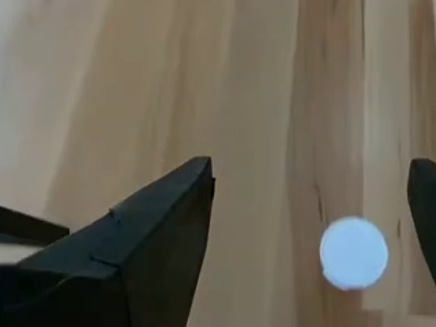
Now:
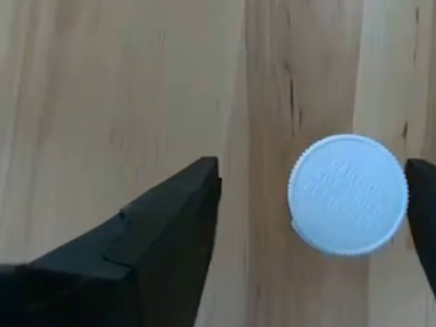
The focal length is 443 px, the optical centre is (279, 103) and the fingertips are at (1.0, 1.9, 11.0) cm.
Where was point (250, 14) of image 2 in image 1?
[290, 147]
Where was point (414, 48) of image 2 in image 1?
[399, 167]
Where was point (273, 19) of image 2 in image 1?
[305, 149]
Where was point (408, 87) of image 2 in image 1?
[397, 195]
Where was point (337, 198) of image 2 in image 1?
[350, 255]
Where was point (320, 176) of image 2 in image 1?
[340, 246]
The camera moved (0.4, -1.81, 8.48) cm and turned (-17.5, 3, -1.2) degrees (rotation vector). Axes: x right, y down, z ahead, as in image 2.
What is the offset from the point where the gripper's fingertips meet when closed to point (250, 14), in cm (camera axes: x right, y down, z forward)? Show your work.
In image 1: (290, 147)
Lens distortion: small
With the camera's turn undone = (290, 147) rotated by (17.5, -3, 1.2) degrees = (267, 10)
Disparity in x = 267 − 250 = 17 px
Pixels from centre = 267 − 279 = -12 px
Depth = (focal length × move right − pixels from centre × move ahead) ÷ disparity = (443 × 0.4 − (-12) × 8.48) ÷ 17 = (177.2 − (-101.76)) ÷ 17 = 278.96 ÷ 17 = 16.4 cm
Right of the camera = (x − centre x) × depth ÷ focal length = (250 − 279) × 16.4 ÷ 443 = -1.1 cm
Down from the camera = (y − centre y) × depth ÷ focal length = (14 − 103) × 16.4 ÷ 443 = -3.3 cm
From the fingertips = (right, down, depth) − fingertips = (-1.1, -3.3, 16.4) − (1.0, 1.9, 11.0) = (-2.1, -5.2, 5.4) cm
Between the fingers? no
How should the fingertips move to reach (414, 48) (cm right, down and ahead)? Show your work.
In image 1: (399, 167)
Lens distortion: small
With the camera's turn undone = (399, 167) rotated by (17.5, -3, 1.2) degrees = (375, 33)
Disparity in x = 375 − 414 = -39 px
Pixels from centre = 375 − 279 = 96 px
Depth = (focal length × move right − pixels from centre × move ahead) ÷ disparity = (443 × 0.4 − 96 × 8.48) ÷ (-39) = (177.2 − 814.08) ÷ (-39) = -636.88 ÷ (-39) = 16.3 cm
Right of the camera = (x − centre x) × depth ÷ focal length = (414 − 279) × 16.3 ÷ 443 = 5.0 cm
Down from the camera = (y − centre y) × depth ÷ focal length = (48 − 103) × 16.3 ÷ 443 = -2.0 cm
From the fingertips = (right, down, depth) − fingertips = (5.0, -2.0, 16.3) − (1.0, 1.9, 11.0) = (4.0, -3.9, 5.3) cm
Between the fingers? no
